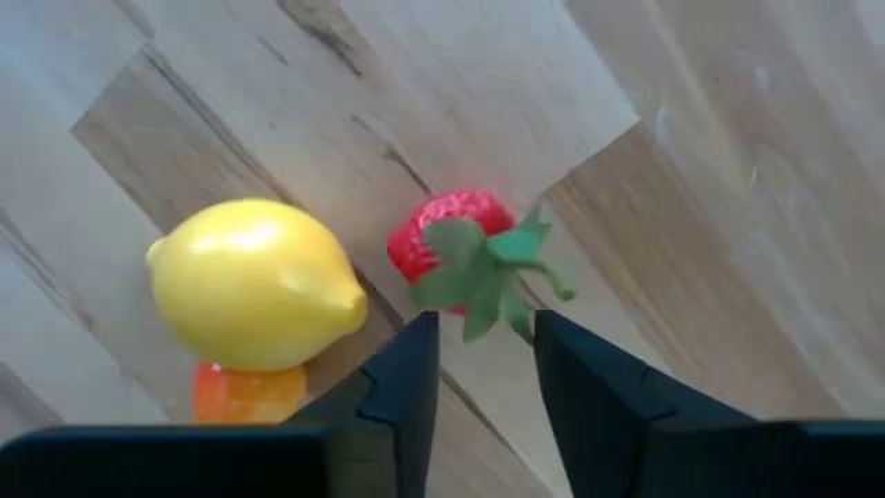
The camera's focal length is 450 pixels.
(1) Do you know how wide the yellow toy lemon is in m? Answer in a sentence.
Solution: The span of the yellow toy lemon from edge to edge is 0.045 m.
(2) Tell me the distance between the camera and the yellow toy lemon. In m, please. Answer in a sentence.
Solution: The distance from the camera to the yellow toy lemon is 0.103 m.
